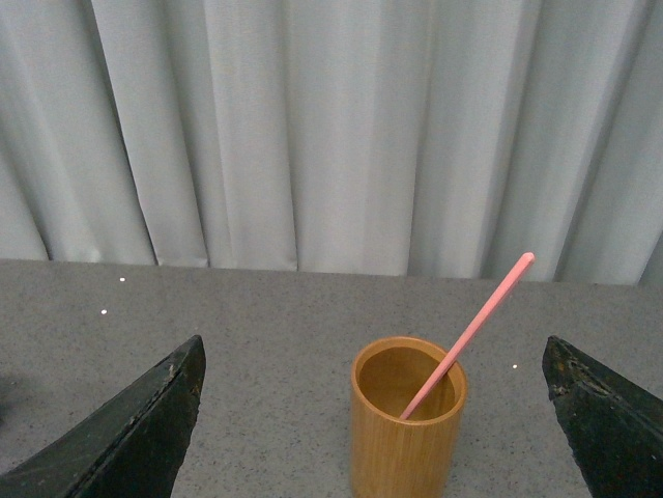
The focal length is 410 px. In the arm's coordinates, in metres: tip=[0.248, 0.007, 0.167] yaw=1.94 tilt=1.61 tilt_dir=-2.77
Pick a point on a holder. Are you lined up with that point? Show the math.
Holder: at (406, 429)
Going straight down, the gripper lands: below the image
Error right in the image ≈ 0.034 m
Error up in the image ≈ 0.103 m
Image right, in the arm's axes = (cos(yaw), sin(yaw)) = (cos(1.94), sin(1.94)) = (-0.361, 0.933)
Image up, in the arm's axes = (-sin(yaw), cos(yaw)) = (-0.933, -0.361)
Move = error right · image right + error up · image up = 0.034 · (-0.361, 0.933) + 0.103 · (-0.933, -0.361) = (-0.108, -0.005) m
Target = tip + move = (0.248, 0.007) + (-0.108, -0.005) = (0.140, 0.002) m
Distance to move = √((-0.108)² + (-0.005)²) = 0.108 m
Lined up (within 0.02 m)? 0.108 ≥ 0.02, so no
